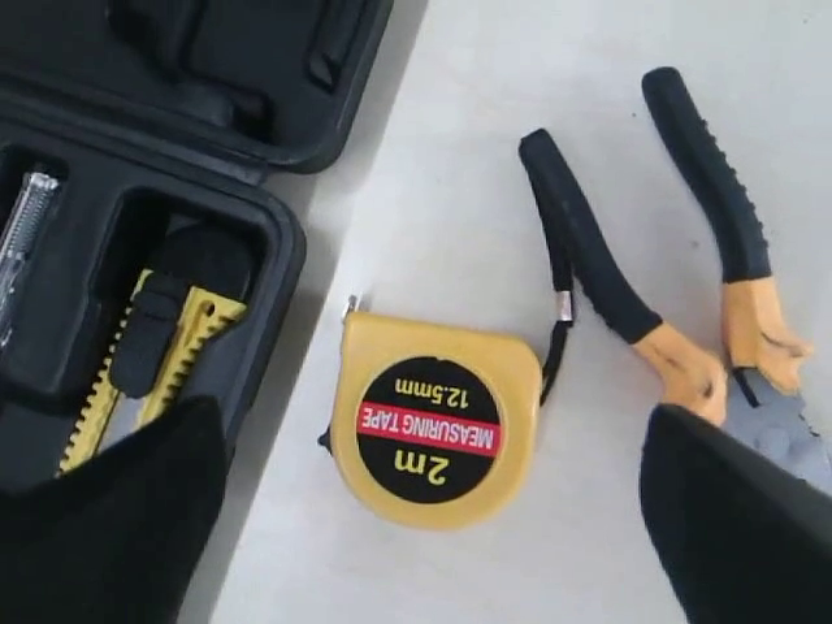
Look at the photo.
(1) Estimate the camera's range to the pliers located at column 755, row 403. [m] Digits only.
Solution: 0.181
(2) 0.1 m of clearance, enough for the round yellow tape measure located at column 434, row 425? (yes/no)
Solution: yes
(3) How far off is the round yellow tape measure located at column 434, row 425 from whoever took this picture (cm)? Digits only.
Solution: 18.0
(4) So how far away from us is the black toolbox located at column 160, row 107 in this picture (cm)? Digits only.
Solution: 17.9
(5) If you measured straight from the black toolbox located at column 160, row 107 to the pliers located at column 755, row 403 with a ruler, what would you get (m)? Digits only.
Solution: 0.185
